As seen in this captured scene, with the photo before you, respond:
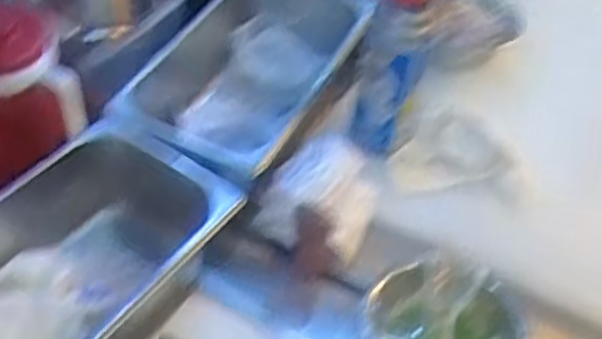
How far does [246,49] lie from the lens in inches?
42.62

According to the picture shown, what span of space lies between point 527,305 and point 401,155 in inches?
8.28

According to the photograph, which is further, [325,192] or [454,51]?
[454,51]

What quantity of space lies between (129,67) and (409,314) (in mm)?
459

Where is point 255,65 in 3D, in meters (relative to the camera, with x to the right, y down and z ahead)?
(-0.064, -0.147, 1.089)

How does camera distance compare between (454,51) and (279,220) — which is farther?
(454,51)

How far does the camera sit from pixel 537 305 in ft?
2.612

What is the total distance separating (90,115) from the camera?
2.647 ft

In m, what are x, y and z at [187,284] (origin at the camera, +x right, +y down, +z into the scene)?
(-0.121, 0.122, 0.830)

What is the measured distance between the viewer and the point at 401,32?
79.1cm

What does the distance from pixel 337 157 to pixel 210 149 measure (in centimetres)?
13.2

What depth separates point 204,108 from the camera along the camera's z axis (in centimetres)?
99.3

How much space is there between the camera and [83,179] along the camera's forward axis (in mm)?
814

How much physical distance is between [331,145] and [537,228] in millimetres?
324

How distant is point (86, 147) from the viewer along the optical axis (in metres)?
0.787

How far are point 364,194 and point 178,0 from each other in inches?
14.58

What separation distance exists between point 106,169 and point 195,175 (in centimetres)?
10.4

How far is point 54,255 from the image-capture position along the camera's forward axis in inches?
29.72

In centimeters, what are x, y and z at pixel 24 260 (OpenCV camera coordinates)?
(-26.9, 8.8, 75.0)

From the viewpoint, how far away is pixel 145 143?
780mm

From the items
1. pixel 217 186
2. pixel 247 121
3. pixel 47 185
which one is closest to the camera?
pixel 217 186

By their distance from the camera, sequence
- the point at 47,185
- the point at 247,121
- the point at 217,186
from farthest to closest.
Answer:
the point at 247,121, the point at 47,185, the point at 217,186

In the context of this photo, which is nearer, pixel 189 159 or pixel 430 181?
pixel 189 159
